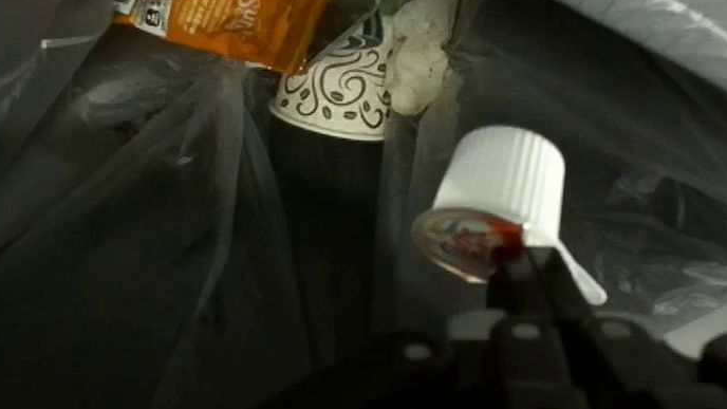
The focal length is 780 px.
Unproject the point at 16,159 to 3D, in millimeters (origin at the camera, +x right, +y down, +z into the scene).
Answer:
(-185, -24, 420)

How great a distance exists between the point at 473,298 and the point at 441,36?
0.527 ft

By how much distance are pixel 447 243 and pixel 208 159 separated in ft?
0.993

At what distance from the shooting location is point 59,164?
0.437 m

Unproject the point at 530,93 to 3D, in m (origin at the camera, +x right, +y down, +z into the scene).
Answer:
(0.089, -0.059, 0.410)

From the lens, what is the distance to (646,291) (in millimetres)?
350

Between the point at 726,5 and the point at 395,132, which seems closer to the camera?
the point at 726,5

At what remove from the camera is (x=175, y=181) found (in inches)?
17.77

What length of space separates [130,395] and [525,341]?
357mm

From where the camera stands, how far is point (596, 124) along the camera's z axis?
0.385 m

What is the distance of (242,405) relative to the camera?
1.495 feet

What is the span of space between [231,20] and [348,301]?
194 millimetres

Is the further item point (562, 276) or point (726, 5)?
point (726, 5)

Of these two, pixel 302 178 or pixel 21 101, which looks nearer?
pixel 21 101

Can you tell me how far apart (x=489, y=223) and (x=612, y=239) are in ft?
0.686

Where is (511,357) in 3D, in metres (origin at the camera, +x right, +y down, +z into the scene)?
(0.023, 0.023, 0.117)

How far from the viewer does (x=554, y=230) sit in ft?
0.556

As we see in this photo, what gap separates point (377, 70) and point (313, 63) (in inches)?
1.57

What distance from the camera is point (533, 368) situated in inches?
4.44

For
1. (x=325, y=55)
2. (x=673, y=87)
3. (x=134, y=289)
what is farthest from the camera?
(x=325, y=55)

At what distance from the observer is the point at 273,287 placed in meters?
0.472

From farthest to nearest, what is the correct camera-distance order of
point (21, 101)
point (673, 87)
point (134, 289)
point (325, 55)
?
point (325, 55) > point (134, 289) > point (21, 101) > point (673, 87)

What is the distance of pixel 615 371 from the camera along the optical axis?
11.3 cm
